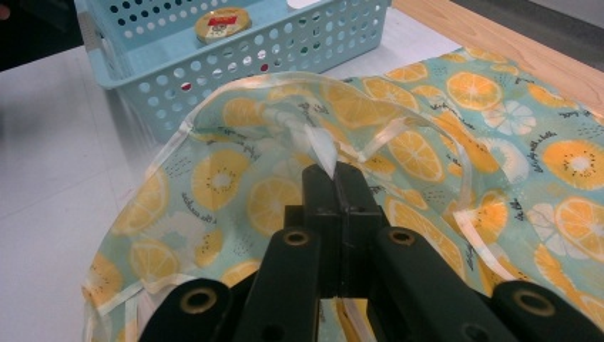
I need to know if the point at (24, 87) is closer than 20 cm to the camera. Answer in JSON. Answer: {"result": false}
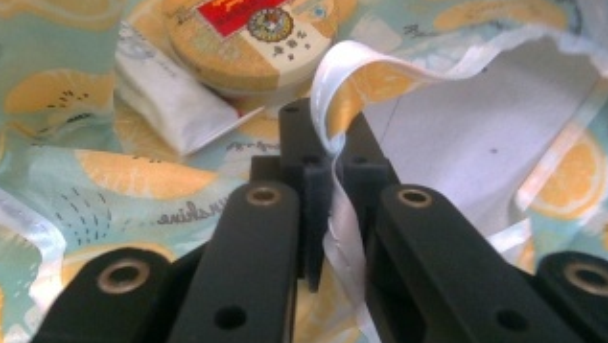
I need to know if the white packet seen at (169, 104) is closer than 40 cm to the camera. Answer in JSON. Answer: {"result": true}
